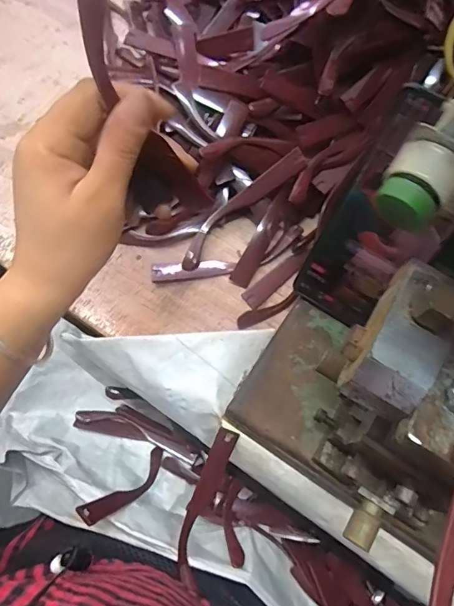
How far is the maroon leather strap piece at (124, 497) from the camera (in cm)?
44.8
